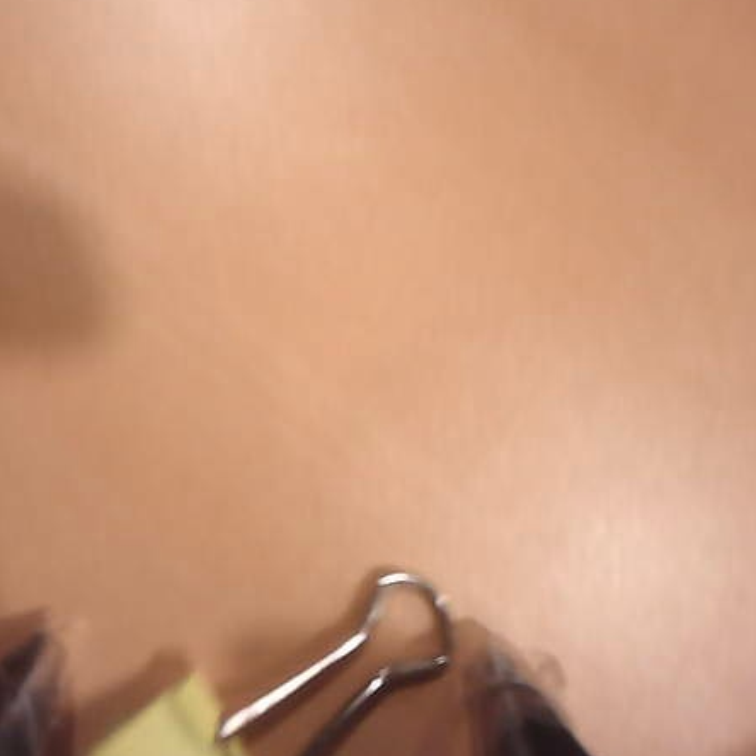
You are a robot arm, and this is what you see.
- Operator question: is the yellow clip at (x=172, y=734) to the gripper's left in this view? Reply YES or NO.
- YES.
